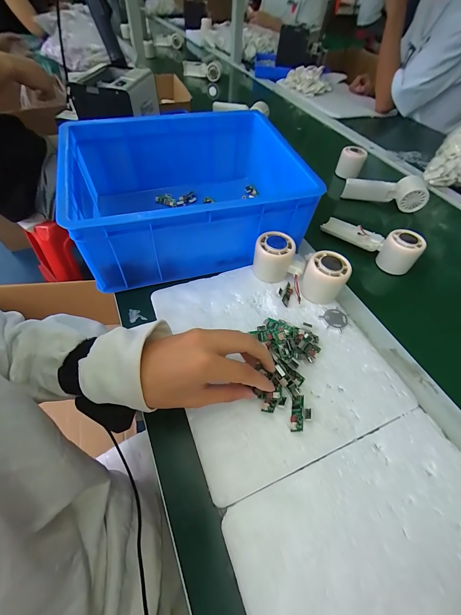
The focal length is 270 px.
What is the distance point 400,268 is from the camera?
0.442 m

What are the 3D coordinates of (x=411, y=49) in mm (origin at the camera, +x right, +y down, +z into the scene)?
(592, -841, 866)

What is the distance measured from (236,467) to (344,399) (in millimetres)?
141

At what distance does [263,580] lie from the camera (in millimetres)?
214

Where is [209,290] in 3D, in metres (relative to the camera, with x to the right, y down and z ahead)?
(-0.030, -0.026, 0.391)

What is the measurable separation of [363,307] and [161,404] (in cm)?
31.7

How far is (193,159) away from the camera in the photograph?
519mm

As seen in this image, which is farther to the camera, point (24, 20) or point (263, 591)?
point (24, 20)

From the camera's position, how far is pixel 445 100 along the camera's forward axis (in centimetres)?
83.6

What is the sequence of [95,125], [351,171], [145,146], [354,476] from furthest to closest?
[351,171]
[145,146]
[95,125]
[354,476]

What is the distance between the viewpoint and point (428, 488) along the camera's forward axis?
254mm

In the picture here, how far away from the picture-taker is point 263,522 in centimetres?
23.6

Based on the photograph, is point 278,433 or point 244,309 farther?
point 244,309

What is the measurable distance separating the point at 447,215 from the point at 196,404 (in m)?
0.766

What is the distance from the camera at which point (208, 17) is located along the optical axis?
1.437 meters

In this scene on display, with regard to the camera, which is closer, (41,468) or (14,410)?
(14,410)

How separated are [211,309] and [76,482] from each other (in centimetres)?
24.0

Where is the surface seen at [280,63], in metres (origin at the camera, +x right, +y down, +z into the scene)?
(0.211, -1.021, 1.109)

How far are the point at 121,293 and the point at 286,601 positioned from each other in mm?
370

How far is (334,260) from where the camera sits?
1.176ft

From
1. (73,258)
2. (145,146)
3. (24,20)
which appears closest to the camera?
(145,146)

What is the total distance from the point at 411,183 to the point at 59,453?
70.3 cm

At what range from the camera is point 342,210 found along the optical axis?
61.9 centimetres
